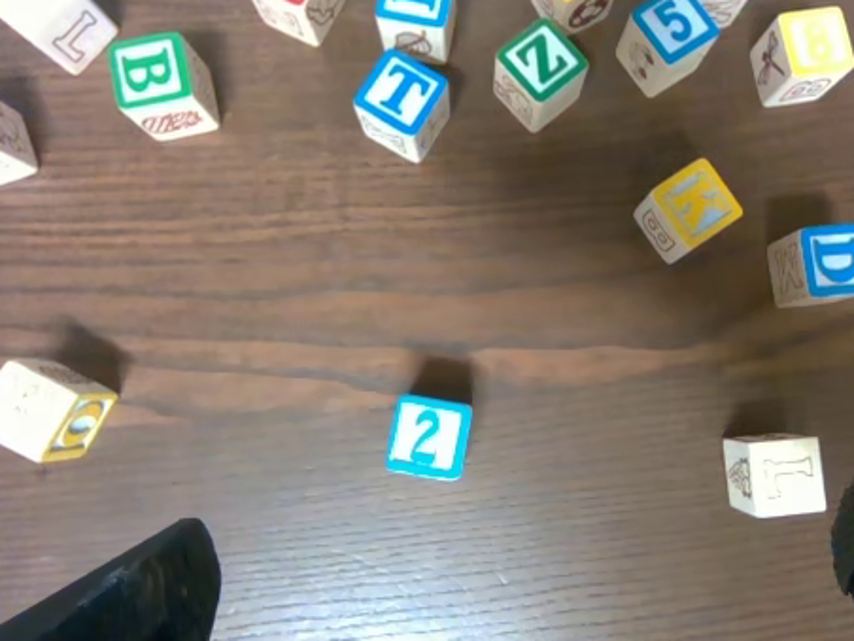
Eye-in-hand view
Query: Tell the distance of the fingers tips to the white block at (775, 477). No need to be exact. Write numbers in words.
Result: one hundred ninety millimetres
